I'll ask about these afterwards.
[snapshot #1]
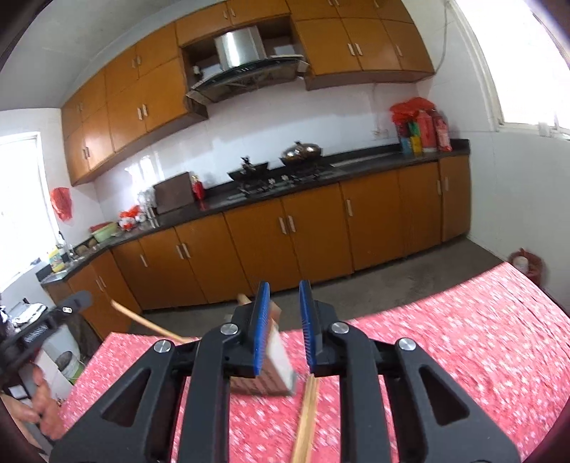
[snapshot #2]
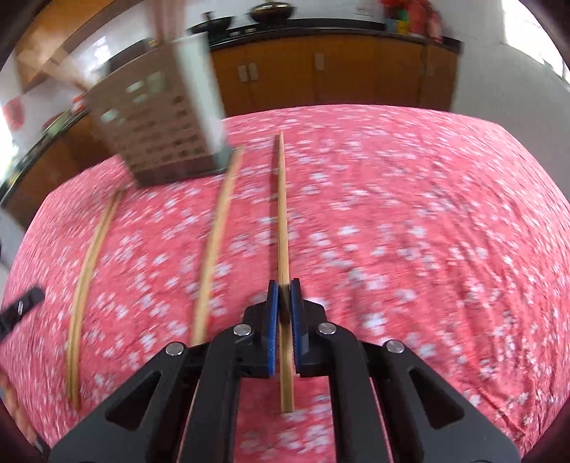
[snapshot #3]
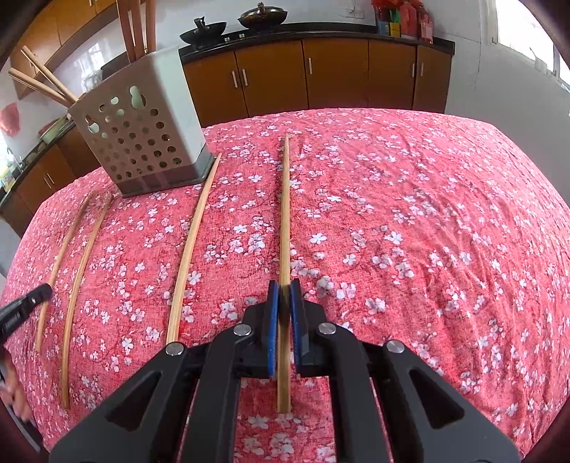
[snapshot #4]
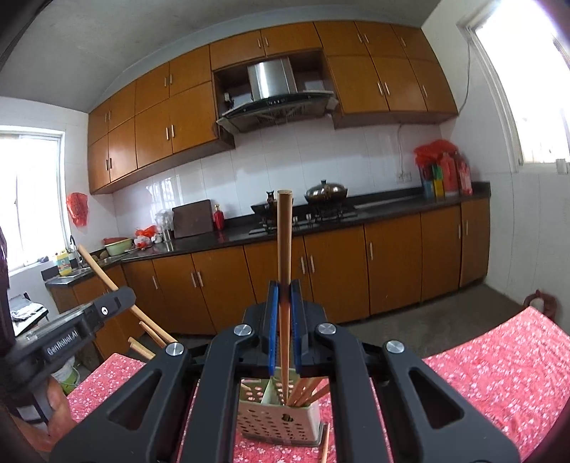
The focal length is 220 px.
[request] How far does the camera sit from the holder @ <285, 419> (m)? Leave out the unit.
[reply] 0.19
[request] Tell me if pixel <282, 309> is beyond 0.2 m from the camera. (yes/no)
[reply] No
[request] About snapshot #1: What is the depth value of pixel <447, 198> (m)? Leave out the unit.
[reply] 1.28
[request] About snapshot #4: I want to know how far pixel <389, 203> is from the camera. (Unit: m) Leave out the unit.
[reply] 1.59
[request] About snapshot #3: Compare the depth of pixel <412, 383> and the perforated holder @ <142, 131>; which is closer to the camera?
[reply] pixel <412, 383>
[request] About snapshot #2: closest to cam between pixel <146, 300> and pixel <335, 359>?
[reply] pixel <335, 359>
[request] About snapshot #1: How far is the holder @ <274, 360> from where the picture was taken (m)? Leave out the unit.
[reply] 0.24
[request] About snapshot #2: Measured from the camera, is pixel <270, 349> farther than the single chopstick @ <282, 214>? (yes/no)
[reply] No
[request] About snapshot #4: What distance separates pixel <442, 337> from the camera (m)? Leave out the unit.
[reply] 0.96
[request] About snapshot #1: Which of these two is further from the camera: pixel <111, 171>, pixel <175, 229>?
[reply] pixel <111, 171>
